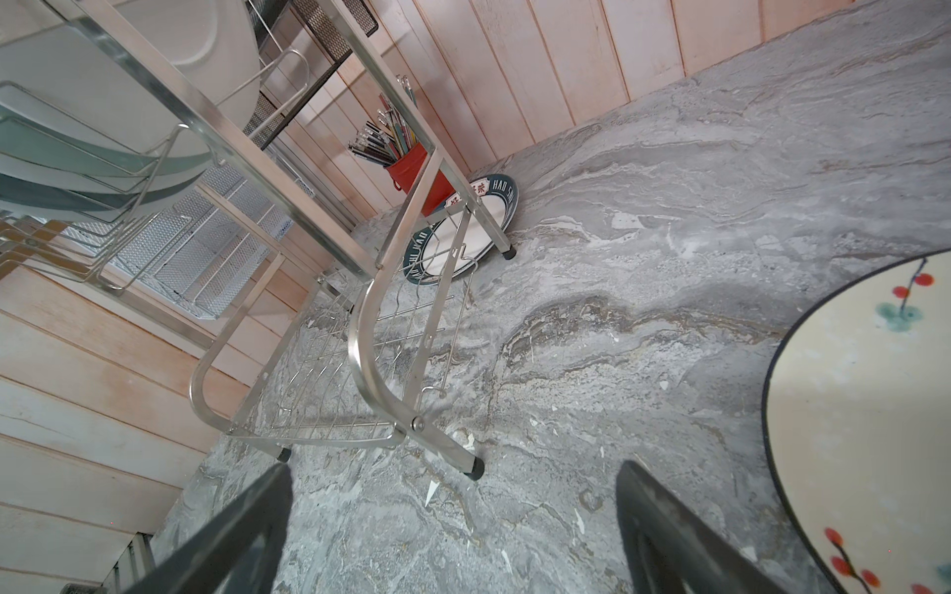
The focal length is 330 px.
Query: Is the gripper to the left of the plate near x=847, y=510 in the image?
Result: yes
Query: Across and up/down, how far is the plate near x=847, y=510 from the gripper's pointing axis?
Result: right 6.6 inches, then down 2.1 inches
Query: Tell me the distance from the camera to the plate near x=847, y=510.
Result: 5.6 inches
